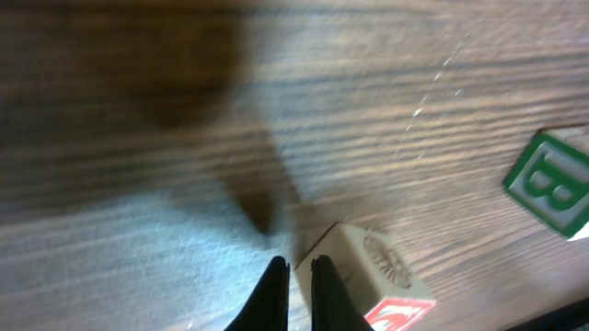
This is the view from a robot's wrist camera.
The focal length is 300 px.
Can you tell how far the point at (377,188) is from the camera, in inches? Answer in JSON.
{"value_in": 4.0}
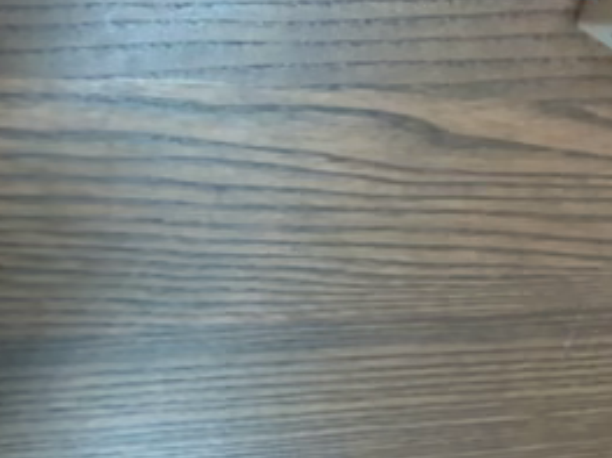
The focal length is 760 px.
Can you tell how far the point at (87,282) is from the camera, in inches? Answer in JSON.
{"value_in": 8.5}
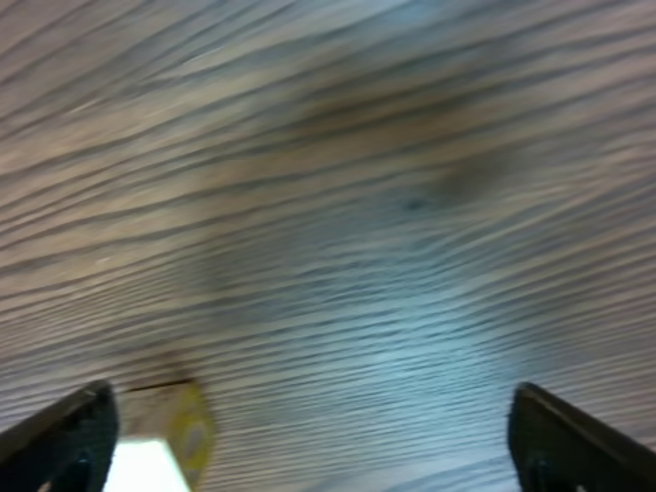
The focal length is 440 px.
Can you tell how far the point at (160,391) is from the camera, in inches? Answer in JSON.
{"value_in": 6.6}
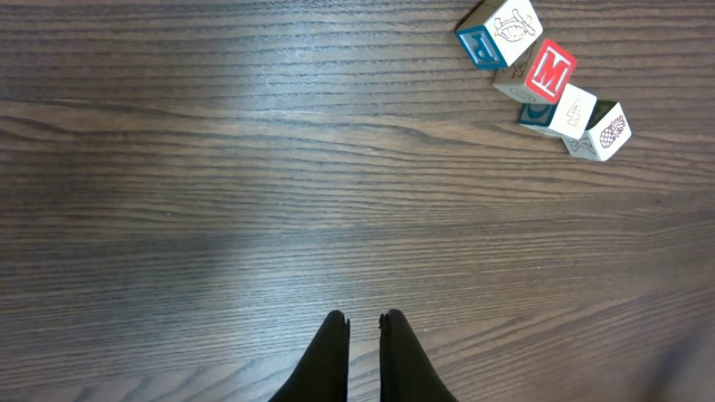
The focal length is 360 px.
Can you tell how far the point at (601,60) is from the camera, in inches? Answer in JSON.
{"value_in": 10.5}
